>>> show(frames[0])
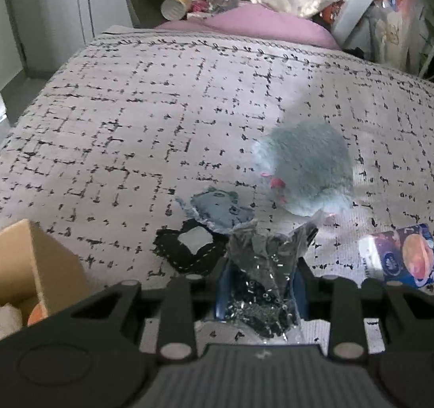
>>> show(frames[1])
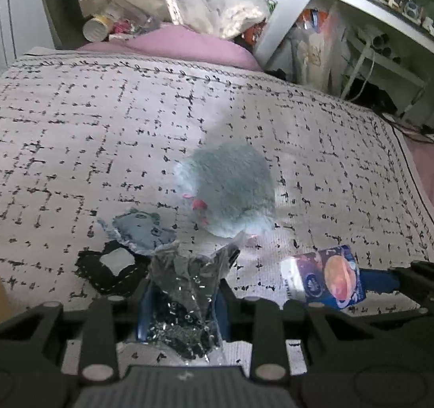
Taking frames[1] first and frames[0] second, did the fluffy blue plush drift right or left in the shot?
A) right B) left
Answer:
A
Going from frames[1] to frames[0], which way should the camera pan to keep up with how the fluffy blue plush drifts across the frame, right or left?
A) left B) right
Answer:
B
